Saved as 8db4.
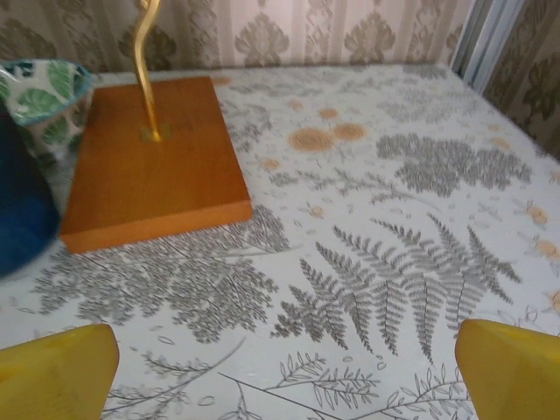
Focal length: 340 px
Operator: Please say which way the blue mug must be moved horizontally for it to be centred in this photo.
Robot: Right
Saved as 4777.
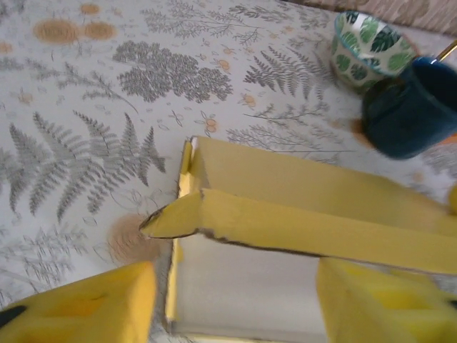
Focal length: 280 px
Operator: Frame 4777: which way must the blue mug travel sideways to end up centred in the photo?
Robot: Left
